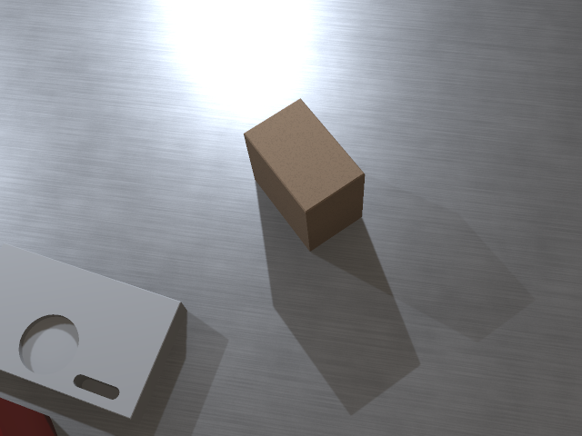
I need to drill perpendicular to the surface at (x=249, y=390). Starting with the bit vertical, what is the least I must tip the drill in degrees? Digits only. 0
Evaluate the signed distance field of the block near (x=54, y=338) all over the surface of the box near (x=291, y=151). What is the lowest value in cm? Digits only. 9.3
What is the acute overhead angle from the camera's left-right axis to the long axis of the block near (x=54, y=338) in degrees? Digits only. 20
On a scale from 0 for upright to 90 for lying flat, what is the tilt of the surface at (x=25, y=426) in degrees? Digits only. 0
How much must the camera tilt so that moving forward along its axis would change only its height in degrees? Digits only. 24
